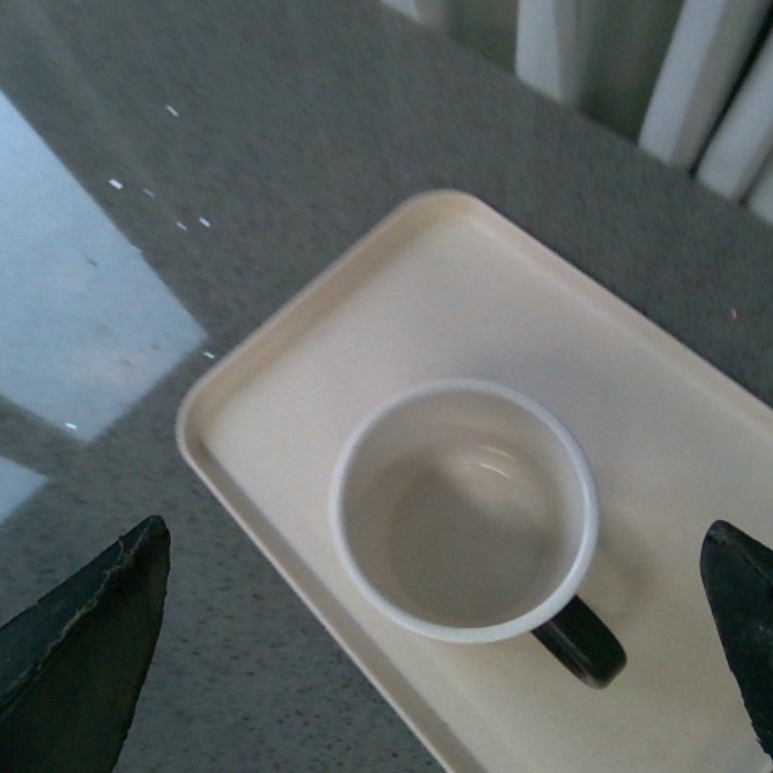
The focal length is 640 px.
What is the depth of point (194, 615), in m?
0.337
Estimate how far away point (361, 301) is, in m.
0.418
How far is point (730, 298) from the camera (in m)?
0.390
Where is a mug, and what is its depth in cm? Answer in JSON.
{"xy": [464, 503], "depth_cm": 34.7}
